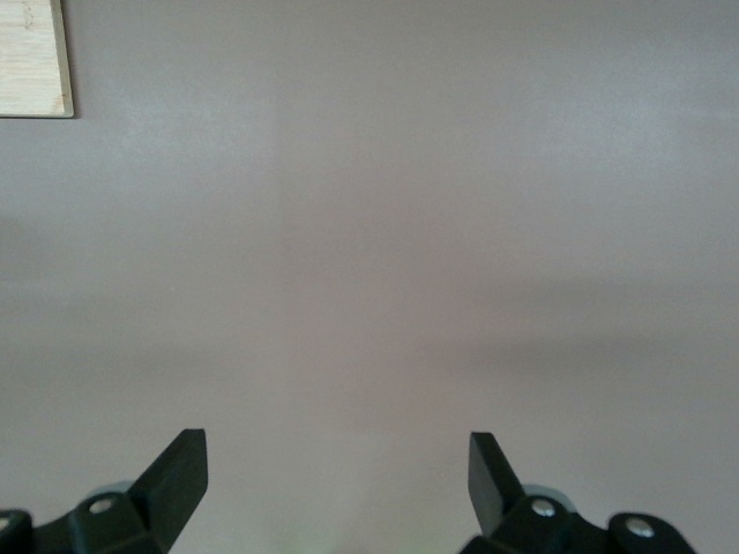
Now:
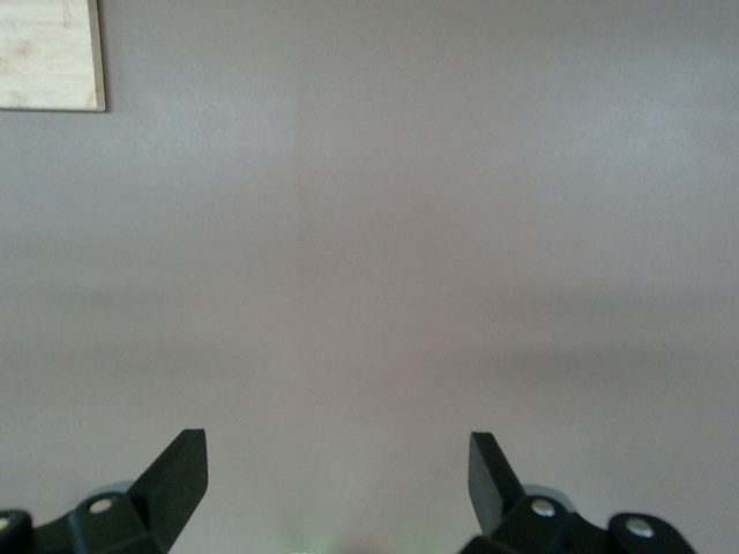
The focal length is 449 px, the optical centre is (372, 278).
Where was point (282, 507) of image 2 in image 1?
[272, 519]
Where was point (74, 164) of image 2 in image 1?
[42, 173]
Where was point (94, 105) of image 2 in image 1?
[61, 111]
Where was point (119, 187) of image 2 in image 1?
[92, 196]
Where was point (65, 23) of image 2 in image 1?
[26, 25]
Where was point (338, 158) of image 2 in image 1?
[320, 162]
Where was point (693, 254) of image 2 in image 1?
[679, 252]
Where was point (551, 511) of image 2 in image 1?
on the gripper
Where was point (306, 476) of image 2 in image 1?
[296, 487]
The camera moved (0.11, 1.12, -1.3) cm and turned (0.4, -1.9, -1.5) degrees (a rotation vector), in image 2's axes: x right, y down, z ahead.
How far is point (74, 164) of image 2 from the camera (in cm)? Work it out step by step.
Match in image 1: (42, 173)
Lens distortion: small
Corrected for the turn = (42, 173) rotated by (-0.4, 1.9, 1.5) degrees = (68, 170)
Disparity in x = 68 - 74 = -6 px, too small to triangulate
Depth ~ 56.0 cm
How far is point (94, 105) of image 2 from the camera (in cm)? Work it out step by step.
Match in image 1: (61, 111)
Lens distortion: small
Corrected for the turn = (61, 111) rotated by (-0.4, 1.9, 1.5) degrees = (88, 110)
Disparity in x = 88 - 94 = -6 px, too small to triangulate
Depth ~ 54.0 cm
